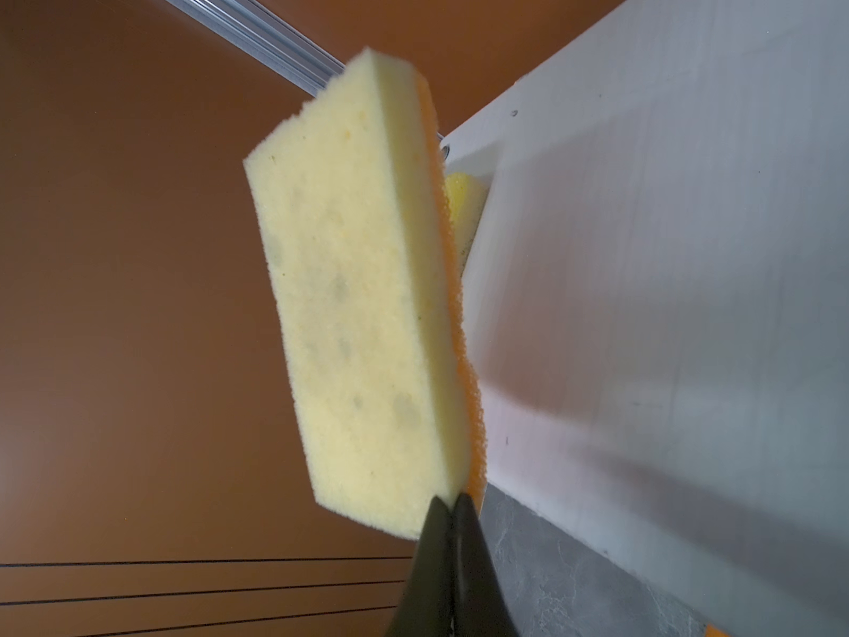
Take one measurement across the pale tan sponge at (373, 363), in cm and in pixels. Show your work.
True size ≈ 11.4 cm
Edges: (330, 82), (401, 536)
Size in pixels = √((401 − 330)² + (536 − 82)²) = 460 px
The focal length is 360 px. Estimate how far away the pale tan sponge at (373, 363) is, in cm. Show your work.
Depth = focal length × true size ÷ size in pixels = 360 × 11.4 ÷ 460 = 8.9 cm
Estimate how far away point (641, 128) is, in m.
0.13
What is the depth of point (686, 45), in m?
0.12
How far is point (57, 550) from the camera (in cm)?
38.2
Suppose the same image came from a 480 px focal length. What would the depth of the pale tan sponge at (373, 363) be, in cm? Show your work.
Depth = focal length × true size ÷ size in pixels = 480 × 11.4 ÷ 460 = 11.9 cm
